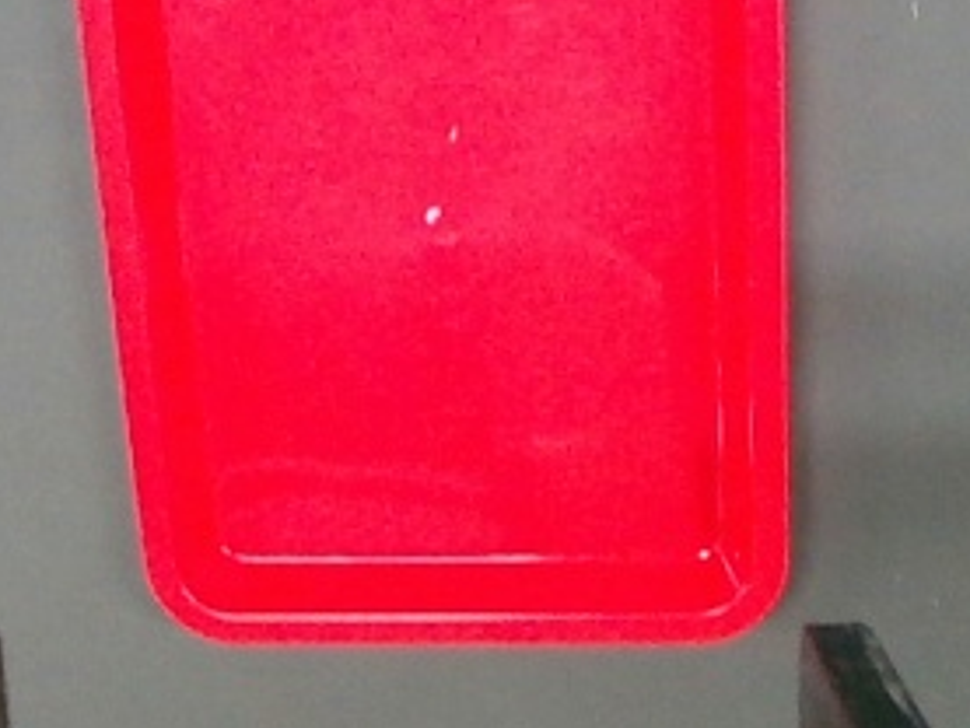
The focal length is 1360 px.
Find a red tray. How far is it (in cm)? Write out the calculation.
Pixel: (439, 68)
Endpoints: (108, 231), (783, 213)
Apparent size = √((783 - 108)² + (231 - 213)²) = 675 px
Physical size ≈ 26.4 cm
Depth = focal length × physical size / apparent size = 1360 × 26.4 / 675 = 53.2 cm
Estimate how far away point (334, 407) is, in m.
0.572
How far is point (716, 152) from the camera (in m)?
0.532
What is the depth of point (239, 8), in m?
0.539
